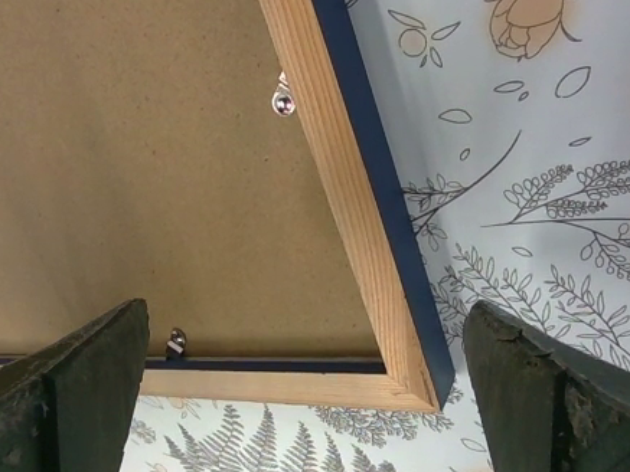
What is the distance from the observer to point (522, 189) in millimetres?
159

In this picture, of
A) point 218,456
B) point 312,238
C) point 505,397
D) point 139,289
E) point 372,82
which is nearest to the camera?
point 505,397

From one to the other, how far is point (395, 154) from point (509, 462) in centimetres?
9.2

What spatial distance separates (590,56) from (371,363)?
4.63 inches

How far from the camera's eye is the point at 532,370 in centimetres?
10.4

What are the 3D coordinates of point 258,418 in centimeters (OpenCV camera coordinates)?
(-2.6, 8.4, 25.9)

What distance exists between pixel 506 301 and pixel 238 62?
112 millimetres

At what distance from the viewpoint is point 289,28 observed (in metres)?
0.15

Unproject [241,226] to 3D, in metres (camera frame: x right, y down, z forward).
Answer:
(-0.026, -0.003, 0.204)

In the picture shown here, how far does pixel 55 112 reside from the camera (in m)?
0.23

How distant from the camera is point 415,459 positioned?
22.5cm

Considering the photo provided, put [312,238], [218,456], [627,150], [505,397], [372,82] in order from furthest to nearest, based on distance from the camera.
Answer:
[218,456] > [312,238] > [372,82] > [627,150] > [505,397]

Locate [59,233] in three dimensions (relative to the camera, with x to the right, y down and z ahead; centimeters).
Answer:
(-11.8, -0.1, 25.9)

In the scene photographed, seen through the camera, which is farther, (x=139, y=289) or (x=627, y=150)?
(x=139, y=289)

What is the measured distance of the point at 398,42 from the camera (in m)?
0.16

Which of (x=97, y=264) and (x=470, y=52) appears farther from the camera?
(x=97, y=264)

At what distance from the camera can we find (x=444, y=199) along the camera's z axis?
0.17 m

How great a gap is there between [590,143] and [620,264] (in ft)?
0.12

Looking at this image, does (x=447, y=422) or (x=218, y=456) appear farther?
(x=218, y=456)

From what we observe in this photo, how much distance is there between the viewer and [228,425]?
273mm

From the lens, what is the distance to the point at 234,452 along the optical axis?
28.1cm
